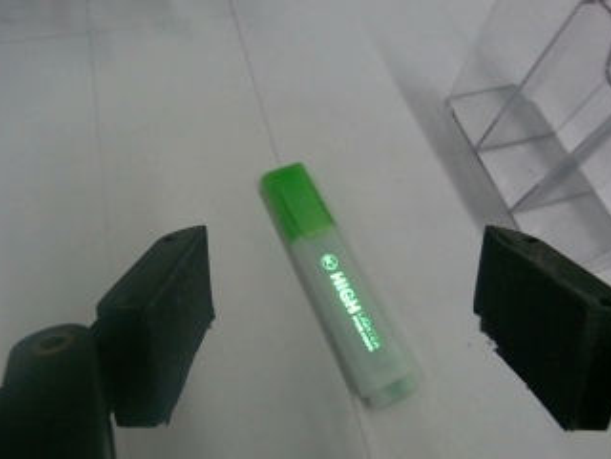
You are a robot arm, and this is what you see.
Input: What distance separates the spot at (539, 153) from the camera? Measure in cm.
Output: The camera is 23.9 centimeters from the spot at (539, 153).
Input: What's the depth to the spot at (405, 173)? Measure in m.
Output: I'd say 0.229 meters.
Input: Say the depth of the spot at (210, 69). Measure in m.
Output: Close to 0.252 meters.
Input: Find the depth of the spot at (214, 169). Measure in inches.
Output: Estimated at 8.7 inches.
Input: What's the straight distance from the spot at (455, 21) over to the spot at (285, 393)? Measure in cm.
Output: Straight line: 26.8 centimeters.
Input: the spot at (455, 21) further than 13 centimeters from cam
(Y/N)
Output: Y
